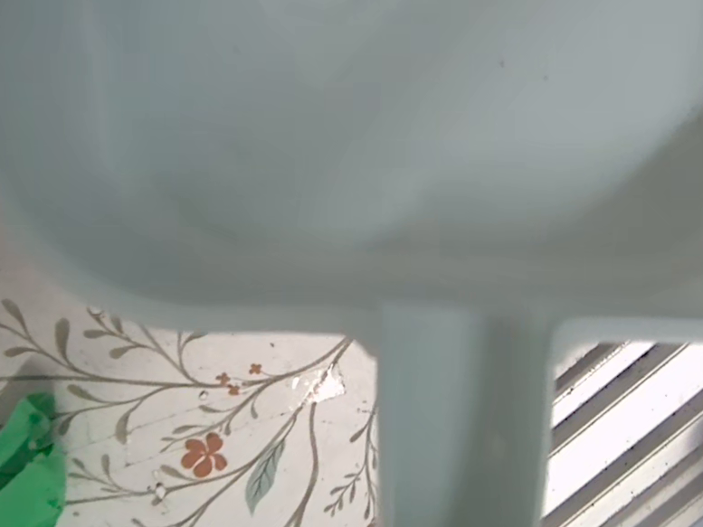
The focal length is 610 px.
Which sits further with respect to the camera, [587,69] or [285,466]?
[285,466]

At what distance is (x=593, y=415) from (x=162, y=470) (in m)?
0.16

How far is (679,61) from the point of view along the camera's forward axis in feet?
0.31

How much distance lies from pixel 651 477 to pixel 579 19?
7.97 inches

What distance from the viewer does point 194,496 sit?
0.759 ft

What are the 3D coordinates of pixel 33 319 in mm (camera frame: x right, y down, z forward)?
(-99, 17, 213)

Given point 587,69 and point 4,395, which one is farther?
point 4,395

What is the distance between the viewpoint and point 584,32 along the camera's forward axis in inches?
3.85

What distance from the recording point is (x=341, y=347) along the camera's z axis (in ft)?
0.71

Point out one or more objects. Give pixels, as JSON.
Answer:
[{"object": "dustpan", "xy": [438, 16]}]

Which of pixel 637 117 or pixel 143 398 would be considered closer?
pixel 637 117

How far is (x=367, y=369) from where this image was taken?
219mm

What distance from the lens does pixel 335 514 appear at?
0.23 m

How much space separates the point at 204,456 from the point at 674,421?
0.18m

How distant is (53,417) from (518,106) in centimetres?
19.0

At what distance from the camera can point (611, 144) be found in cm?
9.8

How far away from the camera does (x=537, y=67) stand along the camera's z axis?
0.10 m

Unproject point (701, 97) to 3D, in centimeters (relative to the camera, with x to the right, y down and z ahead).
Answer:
(5.9, -2.6, 9.4)
